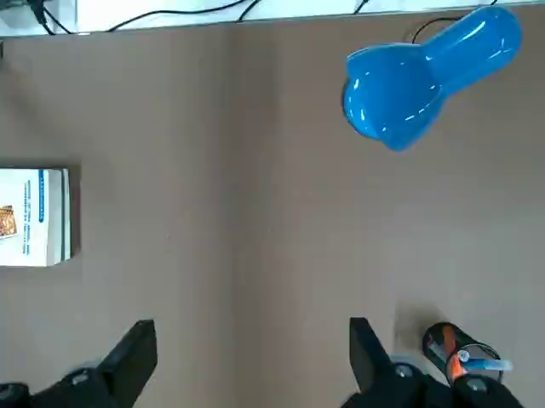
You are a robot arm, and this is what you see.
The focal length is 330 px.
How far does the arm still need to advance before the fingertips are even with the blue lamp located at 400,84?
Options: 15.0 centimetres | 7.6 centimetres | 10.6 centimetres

15.0 centimetres

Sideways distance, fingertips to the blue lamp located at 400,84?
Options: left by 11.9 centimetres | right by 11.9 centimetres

right by 11.9 centimetres

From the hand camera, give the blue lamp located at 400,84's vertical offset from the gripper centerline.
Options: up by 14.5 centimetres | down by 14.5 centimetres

up by 14.5 centimetres

